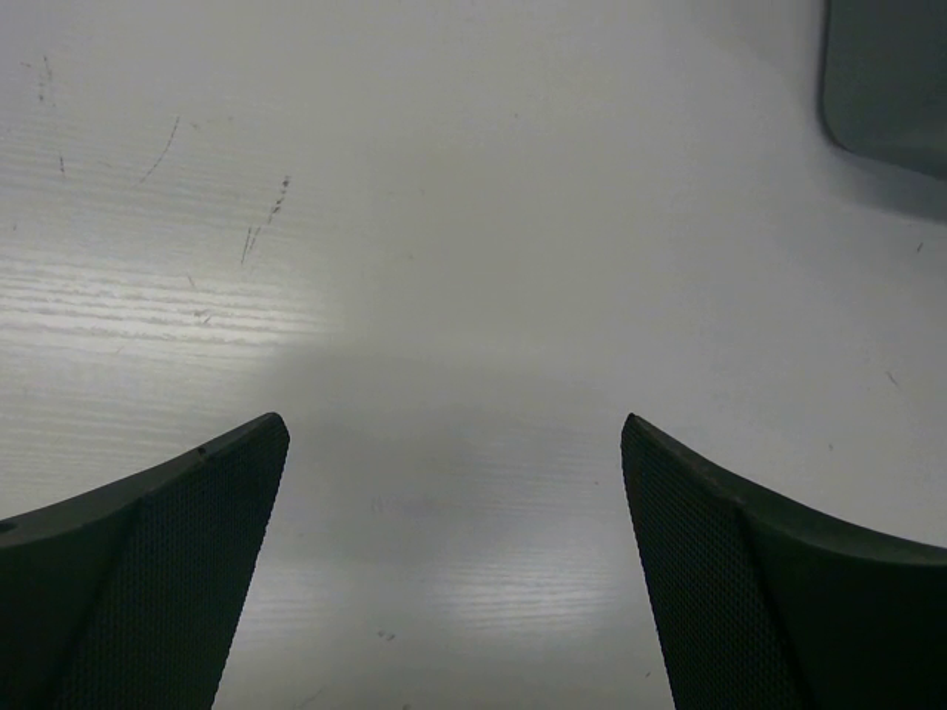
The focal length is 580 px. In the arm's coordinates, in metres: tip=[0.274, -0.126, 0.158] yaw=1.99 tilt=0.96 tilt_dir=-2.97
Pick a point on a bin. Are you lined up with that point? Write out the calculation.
Bin: pixel (888, 76)
Going straight down, the gripper lands at: (365, 403)
Gap right in the picture ≈ 0.281 m
Gap up in the picture ≈ 0.184 m
Picture right, in the arm's axes = (cos(yaw), sin(yaw)) = (cos(1.99), sin(1.99)) = (-0.407, 0.913)
Picture up, in the arm's axes = (-sin(yaw), cos(yaw)) = (-0.913, -0.407)
Move = gap right × picture right + gap up × picture up = 0.281 × (-0.407, 0.913) + 0.184 × (-0.913, -0.407) = (-0.282, 0.182) m
New position = tip + move = (0.274, -0.126) + (-0.282, 0.182) = (-0.008, 0.056) m
Distance to move = √((-0.282)² + 0.182²) = 0.336 m
Lined up (within 0.02 m)? 0.336 ≥ 0.02, so no
